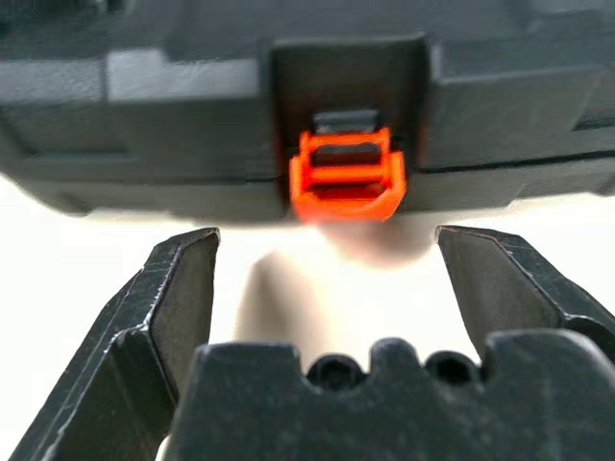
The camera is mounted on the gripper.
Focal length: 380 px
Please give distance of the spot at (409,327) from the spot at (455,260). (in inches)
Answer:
1.2 inches
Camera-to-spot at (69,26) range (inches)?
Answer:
3.8 inches
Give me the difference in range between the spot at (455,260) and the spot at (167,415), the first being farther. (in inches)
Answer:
1.3 inches
